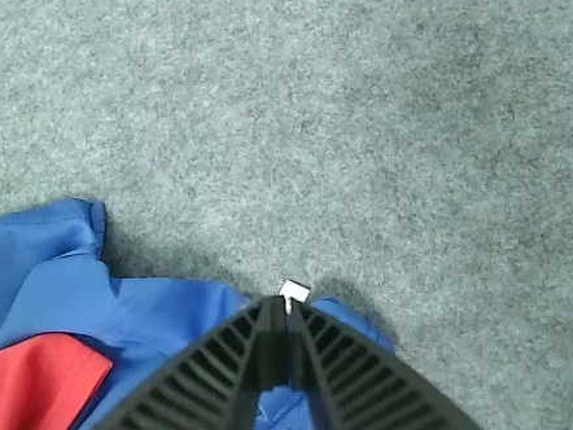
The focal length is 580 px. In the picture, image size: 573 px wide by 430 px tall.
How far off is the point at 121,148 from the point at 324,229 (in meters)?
0.116

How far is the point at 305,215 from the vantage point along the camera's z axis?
11.43 inches

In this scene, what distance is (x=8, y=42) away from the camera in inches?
13.12

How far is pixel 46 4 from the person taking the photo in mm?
330

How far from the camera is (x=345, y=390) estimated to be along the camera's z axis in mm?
99

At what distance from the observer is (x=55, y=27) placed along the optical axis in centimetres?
32.8

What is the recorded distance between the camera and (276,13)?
30.3cm

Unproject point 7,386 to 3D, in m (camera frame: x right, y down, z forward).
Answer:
(-0.120, 0.074, 0.260)

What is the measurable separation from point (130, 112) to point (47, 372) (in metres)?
0.135

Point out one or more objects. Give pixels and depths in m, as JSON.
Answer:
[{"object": "blue shirt", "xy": [156, 317], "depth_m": 0.273}]

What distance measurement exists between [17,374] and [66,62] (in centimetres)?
16.4

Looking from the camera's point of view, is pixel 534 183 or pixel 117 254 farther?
pixel 117 254

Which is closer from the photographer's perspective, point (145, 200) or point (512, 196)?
point (512, 196)

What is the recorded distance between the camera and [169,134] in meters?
0.309

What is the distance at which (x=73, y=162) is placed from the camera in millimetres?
318

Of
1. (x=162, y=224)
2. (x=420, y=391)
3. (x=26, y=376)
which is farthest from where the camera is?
(x=162, y=224)

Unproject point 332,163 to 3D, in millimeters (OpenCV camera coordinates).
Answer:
(23, -26, 290)

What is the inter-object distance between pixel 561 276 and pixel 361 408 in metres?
0.205
